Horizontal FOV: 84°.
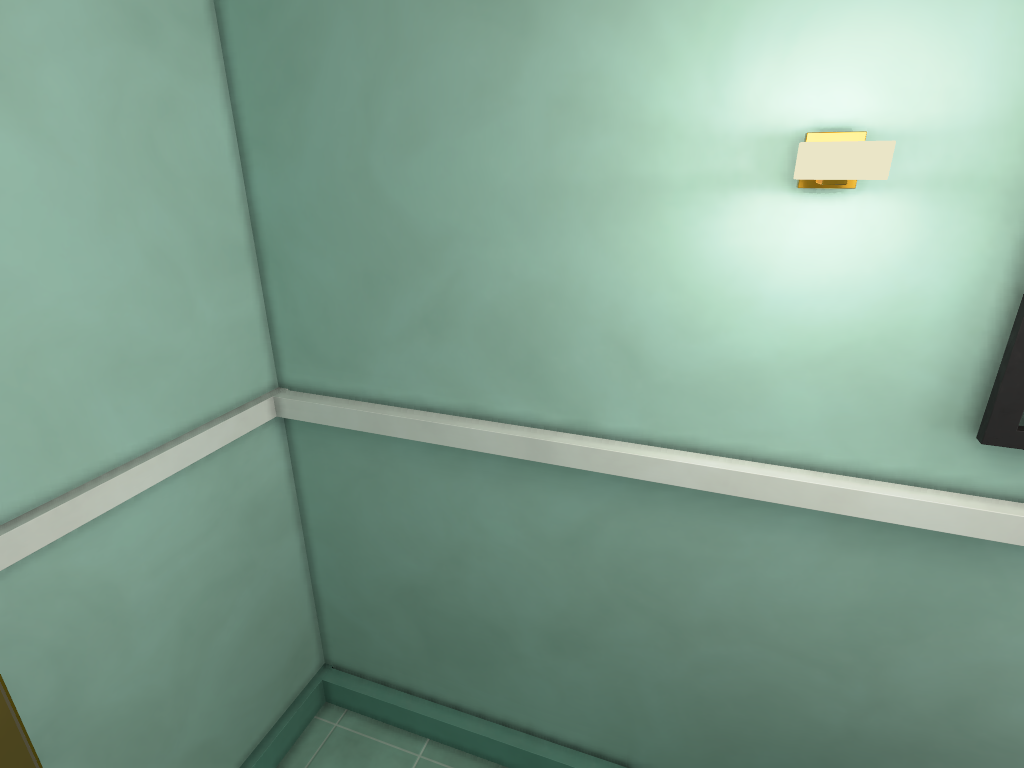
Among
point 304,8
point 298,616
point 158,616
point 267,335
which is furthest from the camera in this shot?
point 298,616

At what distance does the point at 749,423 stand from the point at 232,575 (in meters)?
1.57

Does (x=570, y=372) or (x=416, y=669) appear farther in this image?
(x=416, y=669)

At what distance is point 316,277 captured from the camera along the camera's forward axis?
164.4cm

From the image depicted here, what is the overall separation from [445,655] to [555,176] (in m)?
1.65

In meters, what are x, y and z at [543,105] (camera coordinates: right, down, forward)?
(0.071, -0.624, 1.268)

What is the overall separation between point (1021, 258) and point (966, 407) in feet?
1.02

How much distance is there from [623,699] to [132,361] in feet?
5.61

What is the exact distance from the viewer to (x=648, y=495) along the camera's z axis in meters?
1.52

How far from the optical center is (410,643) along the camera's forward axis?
206.3 cm

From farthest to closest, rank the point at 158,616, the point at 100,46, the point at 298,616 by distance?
the point at 298,616
the point at 158,616
the point at 100,46

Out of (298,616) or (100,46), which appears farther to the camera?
(298,616)

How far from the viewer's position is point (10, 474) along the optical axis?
3.783 feet

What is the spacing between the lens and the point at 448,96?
1.33 meters

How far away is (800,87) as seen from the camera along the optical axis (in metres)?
1.10

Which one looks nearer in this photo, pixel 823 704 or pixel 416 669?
pixel 823 704

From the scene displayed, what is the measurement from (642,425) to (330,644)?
1.60 metres

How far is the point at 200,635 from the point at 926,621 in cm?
195.4

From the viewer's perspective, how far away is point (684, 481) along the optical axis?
4.564 ft

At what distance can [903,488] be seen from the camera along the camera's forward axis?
1.26 meters

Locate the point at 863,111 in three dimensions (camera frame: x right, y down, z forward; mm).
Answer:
(668, -518, 1076)

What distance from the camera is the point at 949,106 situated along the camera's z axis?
3.380 feet

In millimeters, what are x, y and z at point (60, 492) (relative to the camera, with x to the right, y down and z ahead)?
(-996, 239, 1249)
